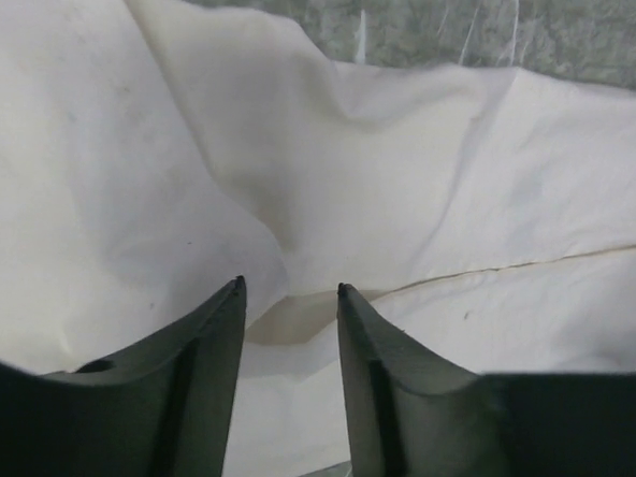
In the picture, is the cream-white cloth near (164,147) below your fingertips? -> no
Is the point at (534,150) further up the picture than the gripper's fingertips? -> yes
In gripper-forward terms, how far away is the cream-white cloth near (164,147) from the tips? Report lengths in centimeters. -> 5
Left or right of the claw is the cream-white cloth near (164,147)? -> left
